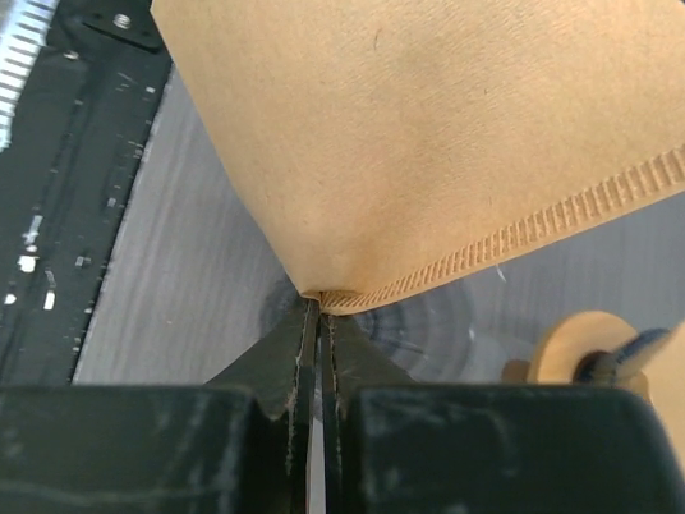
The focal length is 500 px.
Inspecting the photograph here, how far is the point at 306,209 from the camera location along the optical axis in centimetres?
13.8

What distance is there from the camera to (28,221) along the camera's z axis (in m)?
0.383

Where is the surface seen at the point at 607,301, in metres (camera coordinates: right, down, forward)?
(0.309, 0.051, 0.591)

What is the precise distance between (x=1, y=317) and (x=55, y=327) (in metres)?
0.038

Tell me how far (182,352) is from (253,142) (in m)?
0.314

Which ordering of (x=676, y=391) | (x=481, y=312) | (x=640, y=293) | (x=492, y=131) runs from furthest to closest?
(x=640, y=293) > (x=481, y=312) > (x=676, y=391) > (x=492, y=131)

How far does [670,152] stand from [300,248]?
90 millimetres

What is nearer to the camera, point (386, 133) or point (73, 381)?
point (386, 133)

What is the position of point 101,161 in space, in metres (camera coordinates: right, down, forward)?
(-0.201, -0.079, 0.408)

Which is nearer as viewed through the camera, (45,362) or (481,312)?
(45,362)

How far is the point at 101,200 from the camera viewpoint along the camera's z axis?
1.330 feet

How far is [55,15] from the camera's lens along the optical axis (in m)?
0.405

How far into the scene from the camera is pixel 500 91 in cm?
11.1

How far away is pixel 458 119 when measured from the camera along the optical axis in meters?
0.116

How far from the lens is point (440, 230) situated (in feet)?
0.410

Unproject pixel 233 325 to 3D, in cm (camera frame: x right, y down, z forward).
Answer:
(-9.5, 5.9, 43.4)

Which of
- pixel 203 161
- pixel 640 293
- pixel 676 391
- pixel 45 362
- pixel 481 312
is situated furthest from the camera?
pixel 640 293

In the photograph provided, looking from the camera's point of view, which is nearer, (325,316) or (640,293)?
(325,316)

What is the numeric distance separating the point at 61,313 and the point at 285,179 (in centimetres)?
32.7

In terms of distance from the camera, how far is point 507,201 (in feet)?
0.379

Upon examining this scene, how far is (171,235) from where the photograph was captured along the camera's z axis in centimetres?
42.3

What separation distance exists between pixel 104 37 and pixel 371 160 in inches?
15.58

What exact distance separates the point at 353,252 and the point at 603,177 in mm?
62
